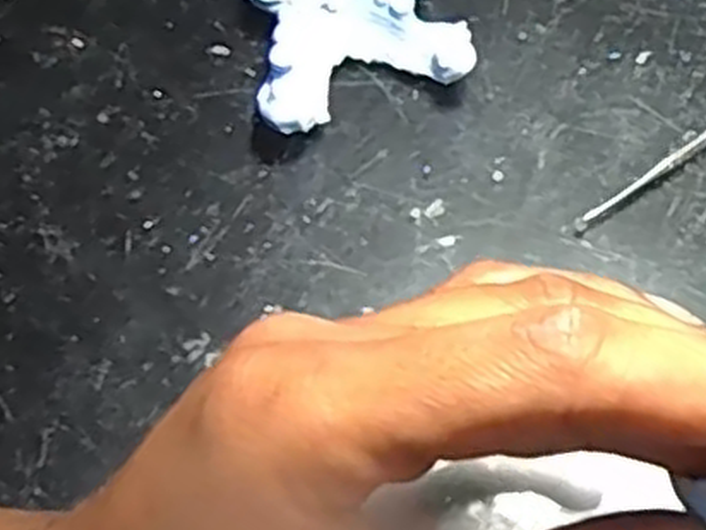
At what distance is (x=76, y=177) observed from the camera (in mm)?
322

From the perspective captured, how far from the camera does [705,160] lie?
1.007 ft

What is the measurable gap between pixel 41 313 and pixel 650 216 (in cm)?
18.3

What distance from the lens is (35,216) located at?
31.6 centimetres

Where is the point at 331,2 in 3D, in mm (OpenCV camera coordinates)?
(-6, -85, 325)

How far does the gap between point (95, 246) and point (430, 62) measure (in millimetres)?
119

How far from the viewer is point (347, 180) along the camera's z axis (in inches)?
12.39

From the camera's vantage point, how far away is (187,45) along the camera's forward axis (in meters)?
0.34

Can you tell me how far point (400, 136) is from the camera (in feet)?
1.05

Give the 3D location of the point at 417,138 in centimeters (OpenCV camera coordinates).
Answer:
(2.1, -4.1, 31.9)

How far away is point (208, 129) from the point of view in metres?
0.33

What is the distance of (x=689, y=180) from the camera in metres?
0.30

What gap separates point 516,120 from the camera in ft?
1.05

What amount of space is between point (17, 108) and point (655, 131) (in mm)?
207

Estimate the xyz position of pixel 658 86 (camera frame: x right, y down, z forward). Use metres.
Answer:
(0.099, -0.058, 0.321)
